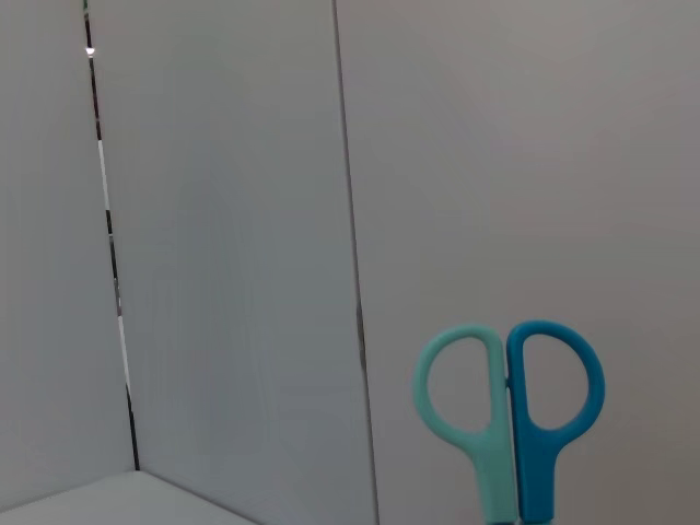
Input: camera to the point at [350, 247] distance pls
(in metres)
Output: 0.483 metres
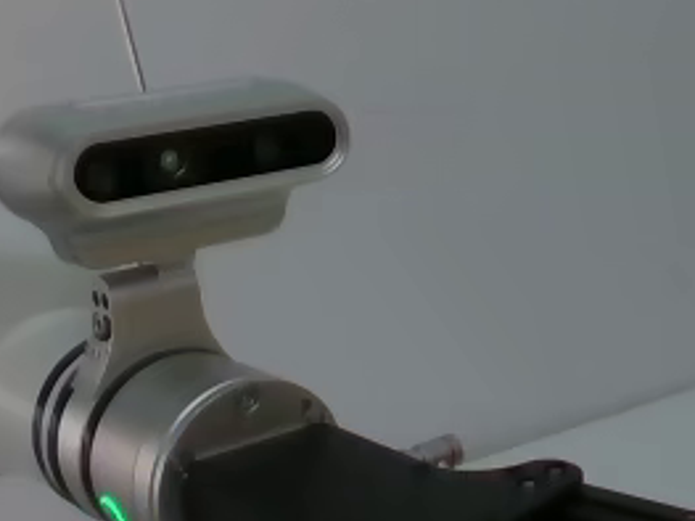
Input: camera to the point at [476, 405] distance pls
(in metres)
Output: 0.957 metres
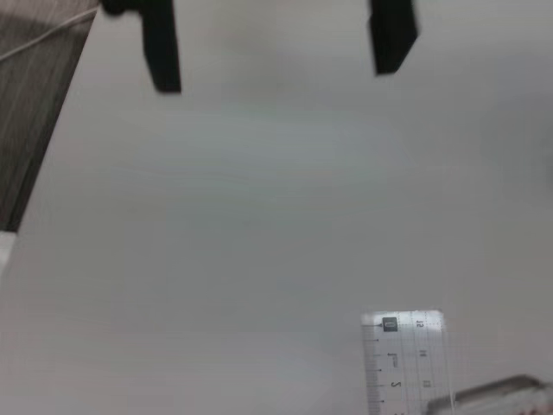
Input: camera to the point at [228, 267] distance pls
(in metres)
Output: 0.256 metres
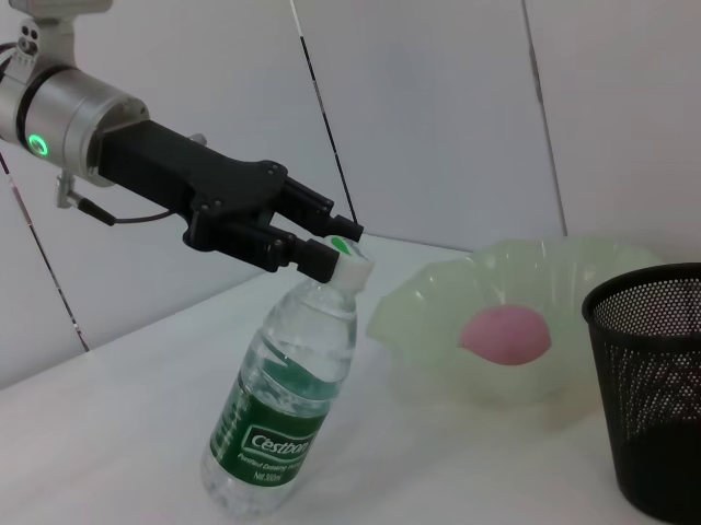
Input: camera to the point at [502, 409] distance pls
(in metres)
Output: 0.457 metres
